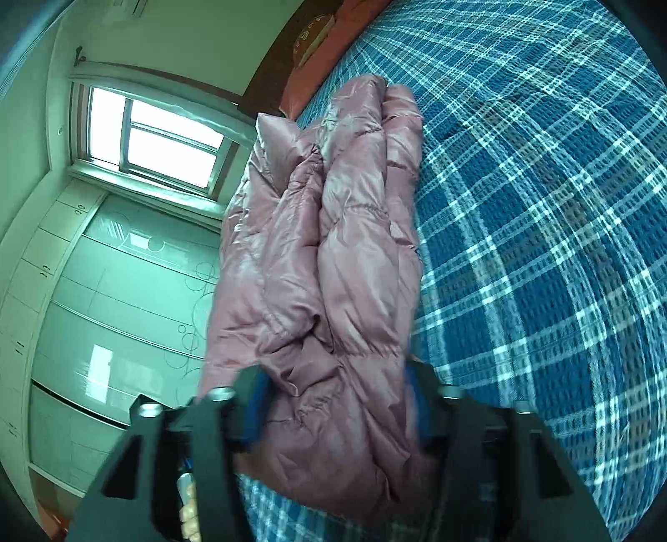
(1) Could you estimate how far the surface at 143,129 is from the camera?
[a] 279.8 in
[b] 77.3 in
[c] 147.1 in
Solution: [b]
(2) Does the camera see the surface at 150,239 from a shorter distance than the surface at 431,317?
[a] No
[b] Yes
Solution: [a]
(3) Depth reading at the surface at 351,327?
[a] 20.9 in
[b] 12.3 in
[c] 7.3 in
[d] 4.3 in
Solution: [d]
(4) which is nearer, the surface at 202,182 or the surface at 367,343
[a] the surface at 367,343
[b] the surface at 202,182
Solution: [a]
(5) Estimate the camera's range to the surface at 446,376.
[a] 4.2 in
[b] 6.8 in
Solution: [a]
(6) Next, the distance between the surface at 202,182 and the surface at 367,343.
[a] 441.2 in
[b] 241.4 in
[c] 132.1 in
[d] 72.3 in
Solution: [c]
